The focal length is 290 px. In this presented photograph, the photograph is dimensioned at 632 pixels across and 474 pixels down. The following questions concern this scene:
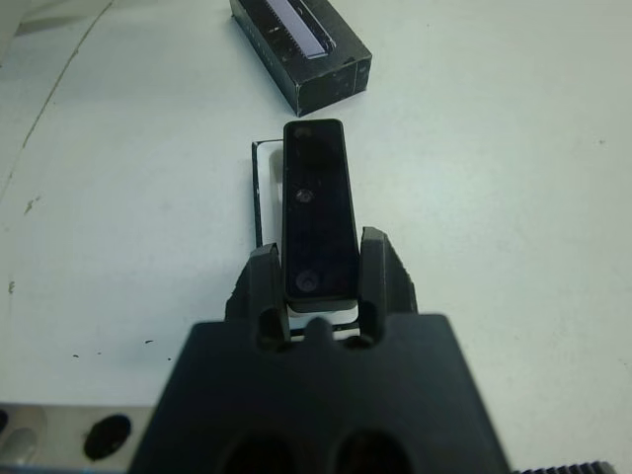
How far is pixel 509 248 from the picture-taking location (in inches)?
6.78

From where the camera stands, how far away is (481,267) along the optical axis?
0.168 metres

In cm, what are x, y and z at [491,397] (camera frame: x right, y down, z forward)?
(8.3, 7.2, 14.7)

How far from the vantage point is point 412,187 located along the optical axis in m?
0.182

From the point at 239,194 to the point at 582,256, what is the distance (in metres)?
0.208

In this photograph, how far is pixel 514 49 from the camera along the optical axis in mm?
226

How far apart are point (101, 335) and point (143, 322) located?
0.85 inches

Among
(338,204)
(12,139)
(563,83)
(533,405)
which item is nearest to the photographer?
(338,204)

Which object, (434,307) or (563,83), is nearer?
(434,307)

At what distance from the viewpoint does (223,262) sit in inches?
6.44

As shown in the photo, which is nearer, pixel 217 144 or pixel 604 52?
pixel 217 144

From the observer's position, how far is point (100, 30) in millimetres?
216

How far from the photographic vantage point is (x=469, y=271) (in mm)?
167

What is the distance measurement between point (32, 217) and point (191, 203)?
3.64 inches

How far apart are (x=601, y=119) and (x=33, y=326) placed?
38.2cm

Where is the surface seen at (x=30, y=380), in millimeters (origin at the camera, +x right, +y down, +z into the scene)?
(-147, 63, 140)

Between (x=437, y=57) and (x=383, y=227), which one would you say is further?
(x=437, y=57)

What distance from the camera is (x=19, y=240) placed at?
0.163m

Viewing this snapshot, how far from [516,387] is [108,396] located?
0.666 ft

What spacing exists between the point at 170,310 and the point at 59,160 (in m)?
0.125

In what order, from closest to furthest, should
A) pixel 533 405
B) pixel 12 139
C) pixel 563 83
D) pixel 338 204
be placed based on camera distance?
pixel 338 204 < pixel 533 405 < pixel 12 139 < pixel 563 83

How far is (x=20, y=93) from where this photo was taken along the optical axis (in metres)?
0.195

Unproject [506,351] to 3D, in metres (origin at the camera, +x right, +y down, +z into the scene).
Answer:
(0.094, 0.051, 0.154)
